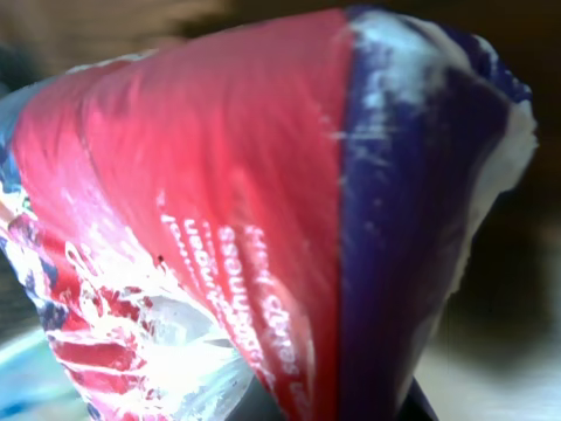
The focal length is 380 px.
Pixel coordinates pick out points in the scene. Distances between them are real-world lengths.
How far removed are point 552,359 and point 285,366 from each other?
0.258 ft

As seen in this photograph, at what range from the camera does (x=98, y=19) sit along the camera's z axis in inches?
10.07

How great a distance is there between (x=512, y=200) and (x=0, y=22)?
0.591 m

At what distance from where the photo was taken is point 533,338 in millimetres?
95

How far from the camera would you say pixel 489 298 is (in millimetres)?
102

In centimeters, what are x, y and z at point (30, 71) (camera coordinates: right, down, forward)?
(-29.0, -16.2, 46.7)

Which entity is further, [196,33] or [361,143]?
[196,33]

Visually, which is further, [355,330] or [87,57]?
[87,57]

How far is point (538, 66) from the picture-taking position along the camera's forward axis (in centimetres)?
7.1

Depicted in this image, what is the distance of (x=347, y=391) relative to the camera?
0.191 feet

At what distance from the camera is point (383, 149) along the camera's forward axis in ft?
0.180

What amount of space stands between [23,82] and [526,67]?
531 millimetres

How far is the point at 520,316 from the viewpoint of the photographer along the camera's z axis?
0.314ft

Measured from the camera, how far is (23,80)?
46.0cm

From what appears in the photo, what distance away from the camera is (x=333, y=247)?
0.191 ft

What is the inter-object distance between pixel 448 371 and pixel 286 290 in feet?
0.319

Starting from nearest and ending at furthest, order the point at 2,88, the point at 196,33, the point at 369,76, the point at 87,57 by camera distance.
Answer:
the point at 369,76
the point at 196,33
the point at 87,57
the point at 2,88

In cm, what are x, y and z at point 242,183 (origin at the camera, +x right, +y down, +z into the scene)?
(-0.6, -0.4, 6.3)

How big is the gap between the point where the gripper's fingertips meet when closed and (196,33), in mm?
139

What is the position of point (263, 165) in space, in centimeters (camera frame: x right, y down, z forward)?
(-0.2, -0.7, 6.1)

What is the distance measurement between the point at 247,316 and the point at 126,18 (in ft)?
0.700

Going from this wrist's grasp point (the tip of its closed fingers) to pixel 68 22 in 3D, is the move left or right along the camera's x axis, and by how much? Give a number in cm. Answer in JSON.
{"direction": "left", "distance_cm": 17.8}

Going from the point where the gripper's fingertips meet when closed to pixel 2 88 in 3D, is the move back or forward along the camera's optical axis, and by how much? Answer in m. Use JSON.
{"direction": "forward", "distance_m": 0.353}

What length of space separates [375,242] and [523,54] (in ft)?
0.171

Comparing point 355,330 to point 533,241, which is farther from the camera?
point 533,241

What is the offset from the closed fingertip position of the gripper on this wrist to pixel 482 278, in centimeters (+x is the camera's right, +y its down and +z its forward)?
(4.8, -1.5, 0.7)

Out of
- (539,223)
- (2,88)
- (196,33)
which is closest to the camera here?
(539,223)
